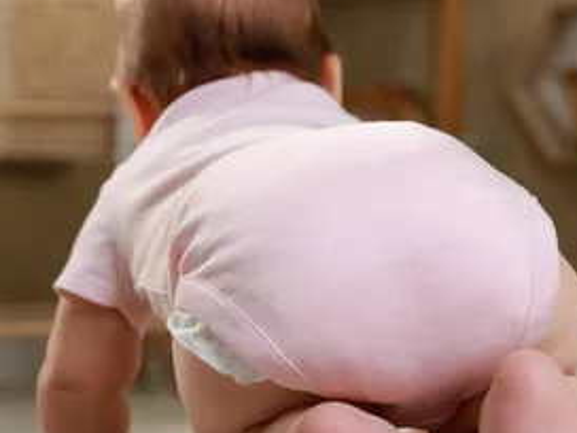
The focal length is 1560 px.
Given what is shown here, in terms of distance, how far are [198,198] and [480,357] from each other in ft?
0.54

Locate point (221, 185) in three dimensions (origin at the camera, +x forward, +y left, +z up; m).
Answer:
(0.79, 0.03, 0.02)

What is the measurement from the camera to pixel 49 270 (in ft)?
10.2

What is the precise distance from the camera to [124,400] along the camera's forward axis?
0.96 m

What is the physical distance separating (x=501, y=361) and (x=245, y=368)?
0.13 m

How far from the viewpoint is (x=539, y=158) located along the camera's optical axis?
3235 millimetres

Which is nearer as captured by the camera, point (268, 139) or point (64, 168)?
point (268, 139)

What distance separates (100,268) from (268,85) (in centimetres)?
14

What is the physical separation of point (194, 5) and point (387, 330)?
0.25 metres

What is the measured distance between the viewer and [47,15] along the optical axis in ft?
7.70

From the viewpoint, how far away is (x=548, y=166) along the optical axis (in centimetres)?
323

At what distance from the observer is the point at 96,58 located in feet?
7.82

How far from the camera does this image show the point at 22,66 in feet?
7.77

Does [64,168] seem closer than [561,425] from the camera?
No

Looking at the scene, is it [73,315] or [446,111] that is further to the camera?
[446,111]

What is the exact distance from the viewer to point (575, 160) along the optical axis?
314 centimetres

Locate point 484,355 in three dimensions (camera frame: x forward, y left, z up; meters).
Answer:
(0.76, -0.10, -0.07)

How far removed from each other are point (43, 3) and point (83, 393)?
58.9 inches

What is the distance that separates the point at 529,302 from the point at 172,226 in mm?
191

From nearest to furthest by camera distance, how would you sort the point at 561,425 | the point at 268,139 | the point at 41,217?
the point at 561,425
the point at 268,139
the point at 41,217

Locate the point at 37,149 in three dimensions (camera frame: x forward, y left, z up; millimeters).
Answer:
(2403, 387, 103)

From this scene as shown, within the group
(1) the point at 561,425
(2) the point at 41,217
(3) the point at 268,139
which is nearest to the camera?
(1) the point at 561,425

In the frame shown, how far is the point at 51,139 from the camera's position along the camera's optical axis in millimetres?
2408
